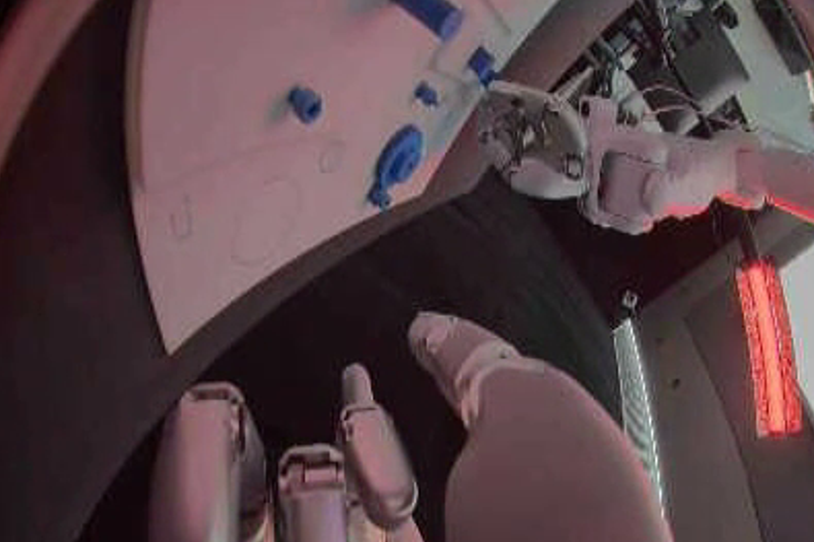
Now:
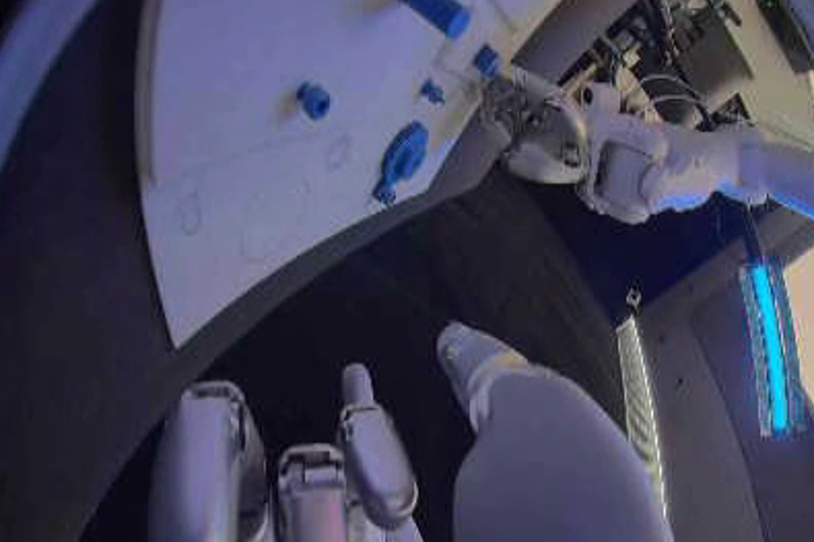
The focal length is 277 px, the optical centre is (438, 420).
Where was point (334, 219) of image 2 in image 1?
[329, 222]
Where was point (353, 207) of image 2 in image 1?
[348, 210]
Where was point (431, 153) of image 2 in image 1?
[426, 156]
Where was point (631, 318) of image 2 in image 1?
[628, 320]
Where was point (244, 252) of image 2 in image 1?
[238, 256]
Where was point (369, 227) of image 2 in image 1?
[366, 230]
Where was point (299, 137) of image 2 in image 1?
[291, 140]
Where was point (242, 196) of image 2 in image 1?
[235, 200]
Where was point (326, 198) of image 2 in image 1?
[320, 202]
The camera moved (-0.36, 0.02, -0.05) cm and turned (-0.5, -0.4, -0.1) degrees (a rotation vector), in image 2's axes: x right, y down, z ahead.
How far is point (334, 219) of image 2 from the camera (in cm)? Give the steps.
Same point in image 1: (329, 222)
Lens distortion: too large to triangulate
Estimated depth ≈ 23.3 cm
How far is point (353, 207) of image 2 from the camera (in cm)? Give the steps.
Same point in image 1: (348, 210)
Lens distortion: too large to triangulate
Estimated depth ≈ 24.5 cm
